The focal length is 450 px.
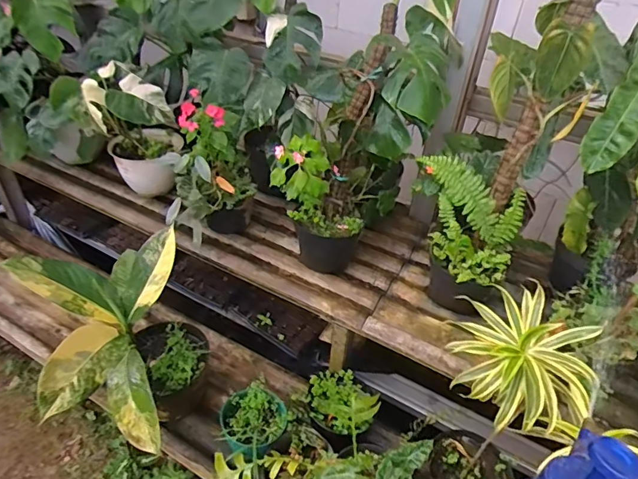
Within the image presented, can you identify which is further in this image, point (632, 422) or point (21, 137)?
point (21, 137)

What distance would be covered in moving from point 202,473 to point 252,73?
0.985m

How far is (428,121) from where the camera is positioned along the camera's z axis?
0.935 metres

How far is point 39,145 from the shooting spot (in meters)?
1.268

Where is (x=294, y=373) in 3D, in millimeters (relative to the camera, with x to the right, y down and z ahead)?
(-68, 377, 1273)

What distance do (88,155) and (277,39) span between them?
0.706 m

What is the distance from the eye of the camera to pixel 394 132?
947 millimetres

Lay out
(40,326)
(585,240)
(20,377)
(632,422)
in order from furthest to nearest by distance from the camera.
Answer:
(20,377)
(40,326)
(585,240)
(632,422)

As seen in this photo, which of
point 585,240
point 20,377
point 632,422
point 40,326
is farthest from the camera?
point 20,377

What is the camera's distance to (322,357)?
1290 mm

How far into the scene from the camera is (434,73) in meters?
0.942

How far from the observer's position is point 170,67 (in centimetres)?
129.2

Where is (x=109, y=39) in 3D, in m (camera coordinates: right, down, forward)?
(-0.645, -0.616, 1.380)

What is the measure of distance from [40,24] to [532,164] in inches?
53.36

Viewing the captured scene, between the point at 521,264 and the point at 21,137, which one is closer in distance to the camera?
the point at 521,264

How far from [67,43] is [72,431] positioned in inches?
50.12

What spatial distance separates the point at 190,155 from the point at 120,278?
35.0 cm

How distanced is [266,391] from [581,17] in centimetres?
94.7

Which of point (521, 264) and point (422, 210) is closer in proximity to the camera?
point (521, 264)

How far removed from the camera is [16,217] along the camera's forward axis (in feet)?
5.791

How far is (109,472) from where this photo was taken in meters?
1.387

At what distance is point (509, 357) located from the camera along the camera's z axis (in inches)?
26.11

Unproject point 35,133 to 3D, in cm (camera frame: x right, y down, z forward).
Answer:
(-78.8, -29.3, 124.1)
